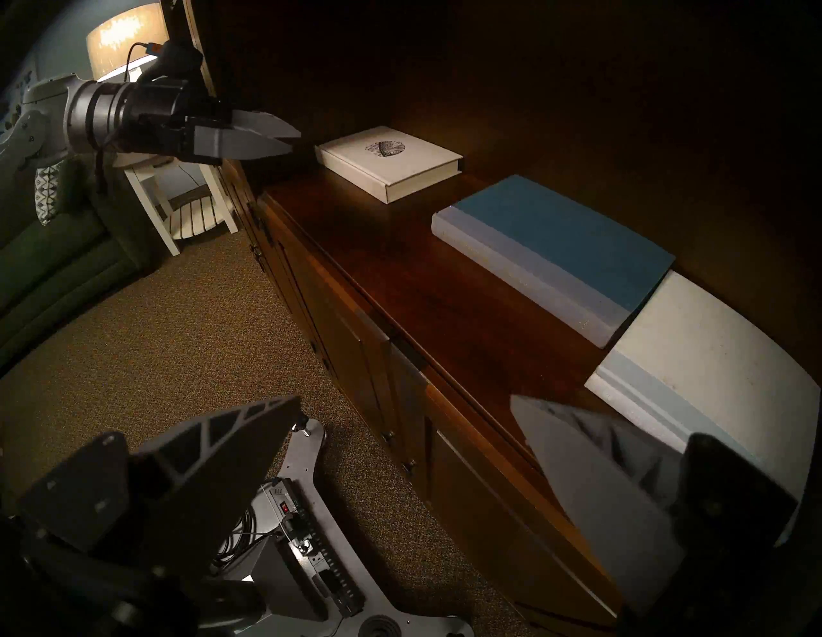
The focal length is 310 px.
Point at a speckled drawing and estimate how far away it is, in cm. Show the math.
Pixel: (383, 149)
Opposite edges: (365, 148), (405, 148)
Size in pixels = 405 - 365 = 40 px
True size ≈ 7.1 cm
Depth = focal length · true size / size in pixels = 310 · 7.1 / 40 = 55.0 cm
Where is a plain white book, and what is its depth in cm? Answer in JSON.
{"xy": [692, 368], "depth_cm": 23.3}
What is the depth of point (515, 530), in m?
0.280
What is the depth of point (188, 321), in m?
1.392
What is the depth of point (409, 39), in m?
0.445
